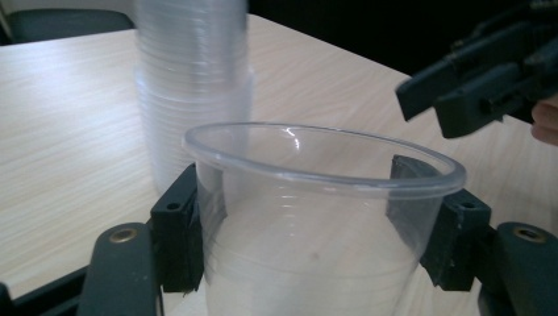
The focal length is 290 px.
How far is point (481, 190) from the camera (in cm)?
27.8
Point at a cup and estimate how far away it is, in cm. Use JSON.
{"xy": [315, 246], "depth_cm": 5.9}
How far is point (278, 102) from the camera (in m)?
0.350
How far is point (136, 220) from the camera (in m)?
0.198
